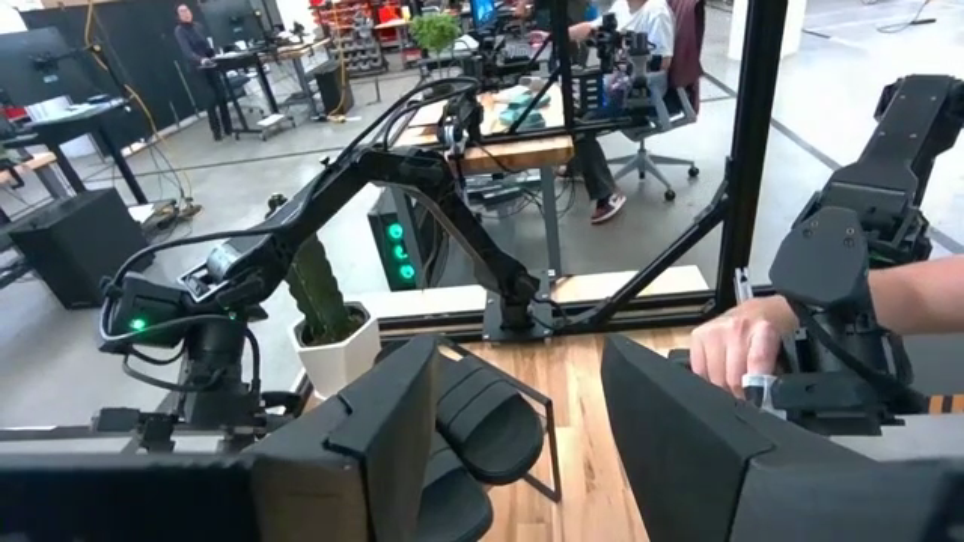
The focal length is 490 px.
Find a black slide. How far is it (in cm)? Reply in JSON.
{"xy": [487, 419], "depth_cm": 50.2}
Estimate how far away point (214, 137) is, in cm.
598.6
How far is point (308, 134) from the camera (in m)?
5.689
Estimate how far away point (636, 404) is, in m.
0.088
